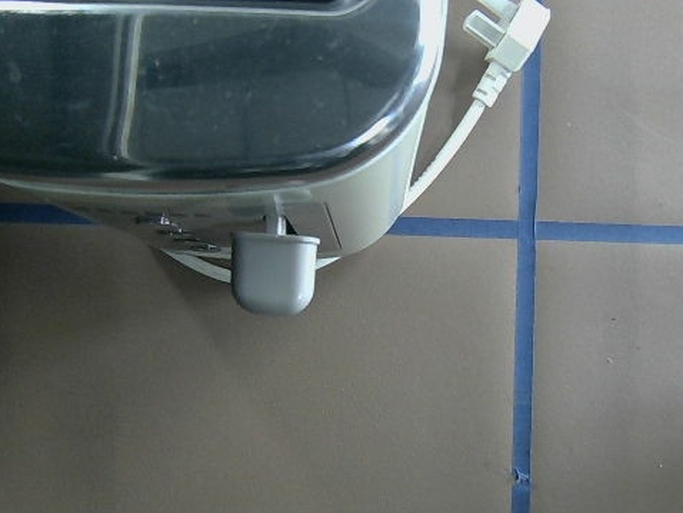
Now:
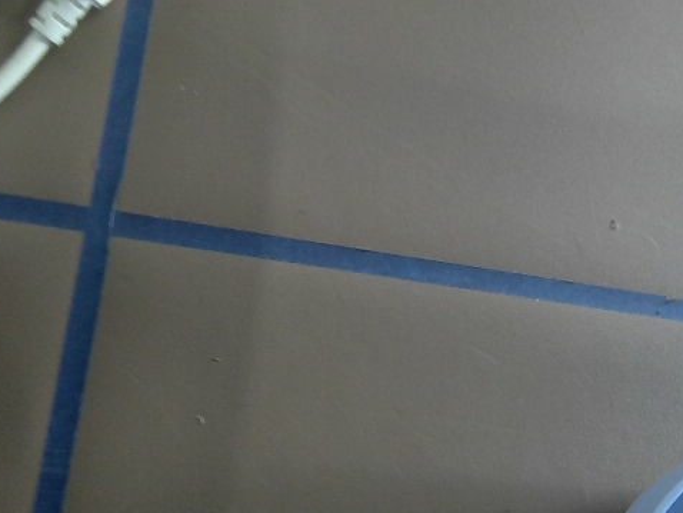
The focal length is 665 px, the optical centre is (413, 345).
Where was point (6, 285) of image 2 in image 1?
[475, 281]
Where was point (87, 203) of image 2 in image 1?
[517, 218]
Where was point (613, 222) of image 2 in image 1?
out of view
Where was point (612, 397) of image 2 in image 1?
out of view
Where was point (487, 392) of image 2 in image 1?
out of view
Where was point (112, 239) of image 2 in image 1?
[536, 241]
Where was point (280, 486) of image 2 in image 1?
[667, 401]
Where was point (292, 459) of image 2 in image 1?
[673, 382]
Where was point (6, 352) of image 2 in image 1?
[482, 327]
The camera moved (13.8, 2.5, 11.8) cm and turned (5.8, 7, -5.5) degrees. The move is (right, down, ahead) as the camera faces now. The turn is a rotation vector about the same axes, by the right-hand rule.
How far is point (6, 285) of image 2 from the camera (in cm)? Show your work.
In image 1: (475, 281)
Lens distortion: small
Without the rotation = (475, 281) rotated by (-5.8, -7, 5.5) degrees = (396, 351)
Disparity in x = 396 - 6 = 390 px
Pixels from centre = 396 - 413 = -17 px
Depth = (focal length × move right - pixels from centre × move ahead) / disparity = (665 × 13.8 - (-17) × 11.8) / 390 = (9177 - (-200.6)) / 390 = 9377.6 / 390 = 24.0 cm
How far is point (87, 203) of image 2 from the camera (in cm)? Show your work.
In image 1: (517, 218)
Lens distortion: small
Without the rotation = (517, 218) rotated by (-5.8, -7, 5.5) degrees = (442, 294)
Disparity in x = 442 - 87 = 355 px
Pixels from centre = 442 - 413 = 29 px
Depth = (focal length × move right - pixels from centre × move ahead) / disparity = (665 × 13.8 - 29 × 11.8) / 355 = (9177 - 342.2) / 355 = 8834.8 / 355 = 24.9 cm
